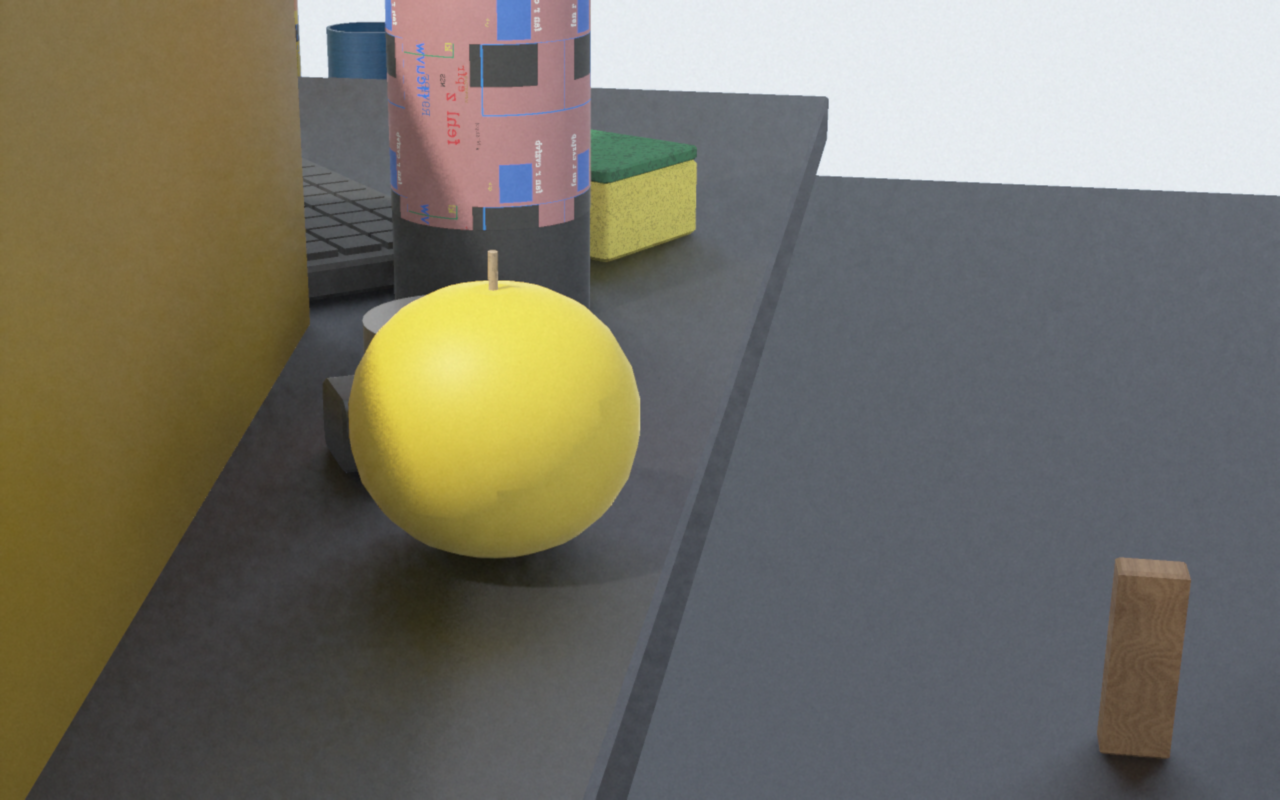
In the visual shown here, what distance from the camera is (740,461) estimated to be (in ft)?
9.695

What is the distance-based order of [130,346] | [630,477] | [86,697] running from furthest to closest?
1. [630,477]
2. [130,346]
3. [86,697]

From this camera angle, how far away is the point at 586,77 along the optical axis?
0.681m

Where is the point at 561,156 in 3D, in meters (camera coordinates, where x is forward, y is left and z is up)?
(0.675, 0.029, 0.089)

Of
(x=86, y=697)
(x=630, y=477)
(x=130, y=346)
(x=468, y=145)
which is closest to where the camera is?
(x=86, y=697)

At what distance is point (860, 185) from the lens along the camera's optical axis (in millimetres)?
4882

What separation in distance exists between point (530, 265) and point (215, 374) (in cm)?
16.7

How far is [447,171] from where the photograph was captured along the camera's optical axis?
26.23 inches

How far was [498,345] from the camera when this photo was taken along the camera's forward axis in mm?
460

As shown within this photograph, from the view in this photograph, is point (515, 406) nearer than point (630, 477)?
Yes

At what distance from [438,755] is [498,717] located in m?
0.021

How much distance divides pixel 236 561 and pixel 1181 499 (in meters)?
2.517

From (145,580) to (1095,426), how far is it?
2810mm

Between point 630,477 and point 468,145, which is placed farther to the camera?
point 468,145

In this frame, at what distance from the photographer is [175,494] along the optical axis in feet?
1.632

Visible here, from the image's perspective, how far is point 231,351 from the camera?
22.17 inches

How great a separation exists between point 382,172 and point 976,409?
7.781 ft

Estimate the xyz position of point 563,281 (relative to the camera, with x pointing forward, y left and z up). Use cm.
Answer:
(69.1, 2.9, 4.5)

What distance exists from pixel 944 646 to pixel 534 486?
1953mm

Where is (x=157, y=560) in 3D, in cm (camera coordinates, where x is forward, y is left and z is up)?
(48.0, 12.6, -4.2)

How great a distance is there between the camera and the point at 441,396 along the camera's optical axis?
0.456 meters

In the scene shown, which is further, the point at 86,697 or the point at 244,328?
the point at 244,328

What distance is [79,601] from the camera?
41.3 cm
